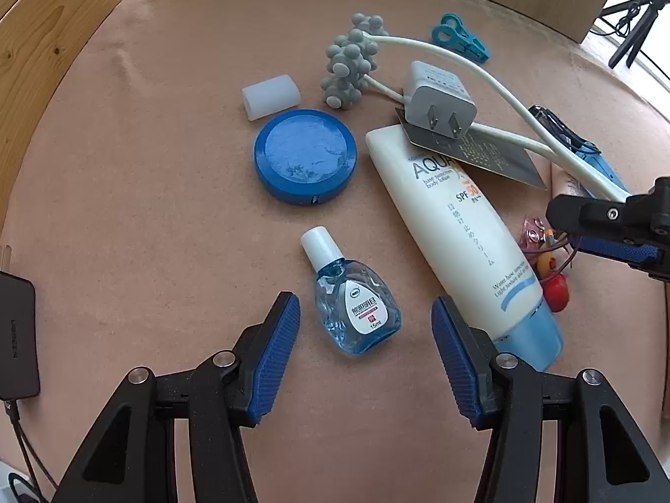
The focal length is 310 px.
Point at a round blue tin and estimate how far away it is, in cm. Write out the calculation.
Pixel: (306, 157)
Opposite edges: (254, 157), (357, 157)
Span in pixels = 357 - 254 = 103 px
Actual span ~ 4.9 cm
Distance from the camera = focal length * actual span / span in pixels = 310 * 4.9 / 103 = 14.7 cm
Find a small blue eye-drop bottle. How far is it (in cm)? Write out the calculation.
Pixel: (357, 306)
Opposite edges: (307, 231), (378, 343)
Span in pixels = sqrt((378 - 307)**2 + (343 - 231)**2) = 133 px
Actual span ~ 5.5 cm
Distance from the camera = focal length * actual span / span in pixels = 310 * 5.5 / 133 = 12.8 cm
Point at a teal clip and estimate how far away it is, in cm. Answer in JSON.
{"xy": [458, 40], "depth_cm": 20.6}
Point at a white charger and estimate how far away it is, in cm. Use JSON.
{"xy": [439, 100], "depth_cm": 14.5}
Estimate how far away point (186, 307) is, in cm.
11.6
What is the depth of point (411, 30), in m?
0.215
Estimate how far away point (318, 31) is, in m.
0.192
